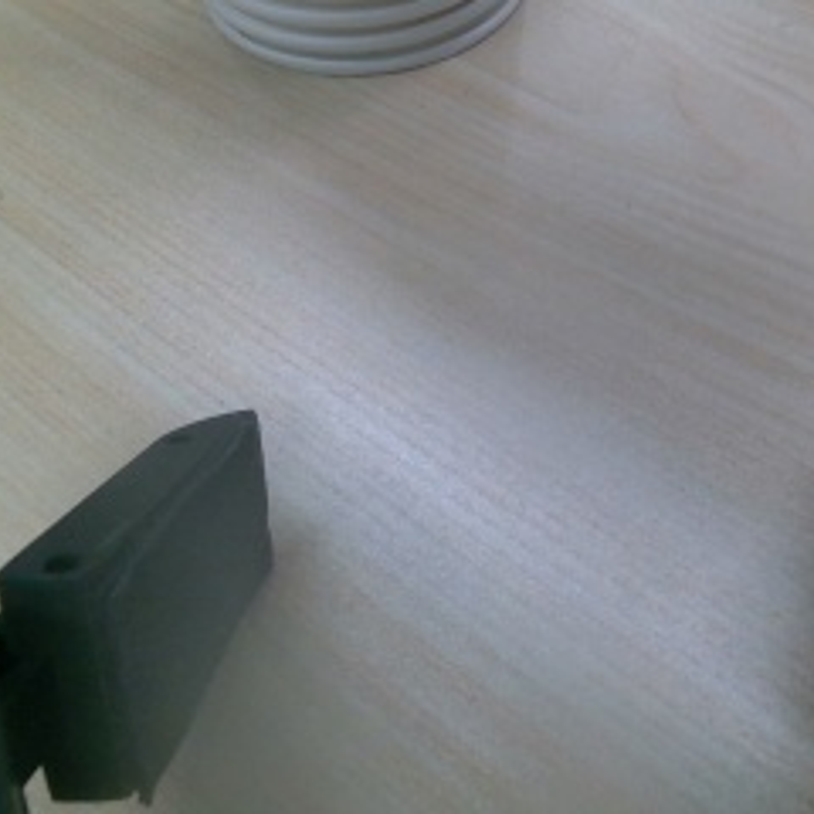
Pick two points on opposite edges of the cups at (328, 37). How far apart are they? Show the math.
Actual size ≈ 5.3 cm
Edge pixels: (228, 37), (486, 37)
Size in pixels = 486 − 228 = 258 px
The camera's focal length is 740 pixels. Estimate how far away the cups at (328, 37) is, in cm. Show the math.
Distance = focal length × actual size ÷ size in pixels = 740 × 5.3 ÷ 258 = 15.2 cm
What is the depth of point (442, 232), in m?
0.128
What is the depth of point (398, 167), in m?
0.136
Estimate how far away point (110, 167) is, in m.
0.136
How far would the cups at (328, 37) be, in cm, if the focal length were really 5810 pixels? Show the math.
Distance = focal length × actual size ÷ size in pixels = 5810 × 5.3 ÷ 258 = 119.4 cm
